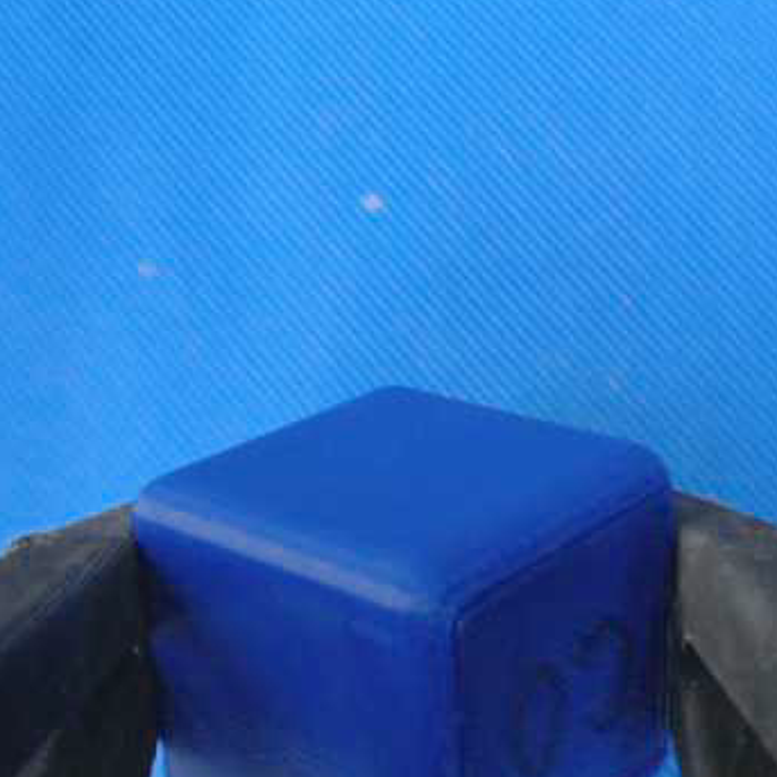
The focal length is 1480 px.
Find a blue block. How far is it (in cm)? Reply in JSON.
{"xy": [406, 646], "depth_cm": 12.0}
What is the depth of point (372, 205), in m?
0.202
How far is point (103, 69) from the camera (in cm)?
21.1
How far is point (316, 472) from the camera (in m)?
0.142
